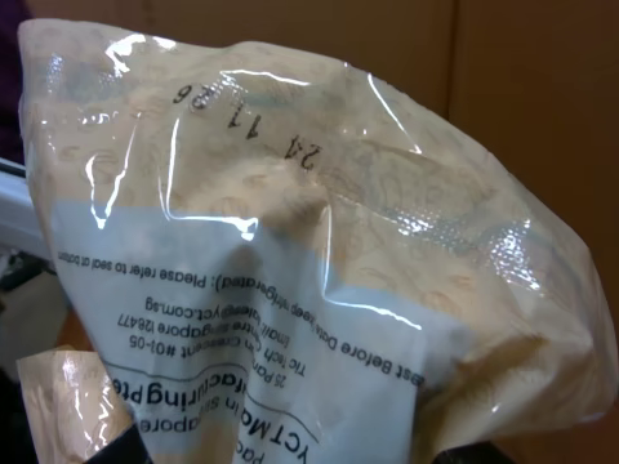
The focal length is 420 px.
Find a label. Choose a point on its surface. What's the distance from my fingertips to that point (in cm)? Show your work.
Where the fingertips would meet: at (299, 383), depth ~ 9.5 cm
Label: at (294, 358), depth ~ 6.9 cm
Ahead = object depth - fingertip depth = 6.9 - 9.5 = -2.6 cm
Right of the fingertips ~ -0.1 cm
Down from the fingertips ~ -1.4 cm
Straight-line distance = sqrt(ahead**2 + right**2 + down**2) = sqrt((-2.6)**2 + (-0.1)**2 + (-1.4)**2) = 3.0 cm
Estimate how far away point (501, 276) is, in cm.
7.8
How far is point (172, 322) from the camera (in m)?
0.066
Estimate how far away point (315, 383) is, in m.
0.067
